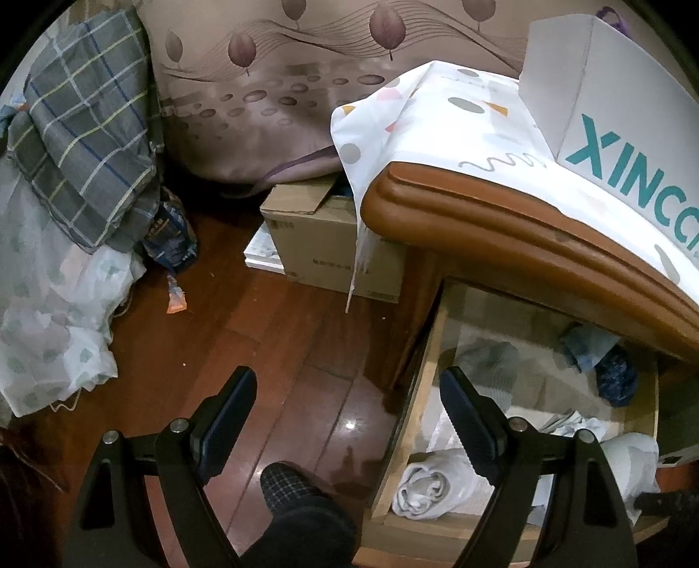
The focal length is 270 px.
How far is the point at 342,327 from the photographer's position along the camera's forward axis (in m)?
0.601

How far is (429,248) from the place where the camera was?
117mm

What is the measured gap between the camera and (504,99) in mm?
187

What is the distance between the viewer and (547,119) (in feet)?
0.433

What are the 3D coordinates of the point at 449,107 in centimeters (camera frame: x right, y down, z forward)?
(7.5, -14.1, 15.3)

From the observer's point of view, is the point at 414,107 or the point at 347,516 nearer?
the point at 414,107

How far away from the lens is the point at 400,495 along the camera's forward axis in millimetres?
168

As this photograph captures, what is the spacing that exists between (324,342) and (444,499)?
1.487 feet

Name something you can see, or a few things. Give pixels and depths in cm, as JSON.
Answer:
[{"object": "cardboard box", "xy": [332, 240], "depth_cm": 49.5}, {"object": "spotted cloth", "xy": [437, 109], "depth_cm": 15.0}]

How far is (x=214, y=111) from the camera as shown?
437 mm

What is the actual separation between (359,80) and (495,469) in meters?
0.517

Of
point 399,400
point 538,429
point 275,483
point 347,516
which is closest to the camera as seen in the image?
point 538,429

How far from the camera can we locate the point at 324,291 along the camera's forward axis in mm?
654

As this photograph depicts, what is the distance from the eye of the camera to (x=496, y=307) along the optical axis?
1.022ft

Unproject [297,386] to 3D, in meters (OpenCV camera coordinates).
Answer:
(-0.106, 0.186, 0.537)

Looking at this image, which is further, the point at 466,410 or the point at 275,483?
the point at 275,483

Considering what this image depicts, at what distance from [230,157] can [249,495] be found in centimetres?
77.0

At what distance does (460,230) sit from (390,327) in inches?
19.70
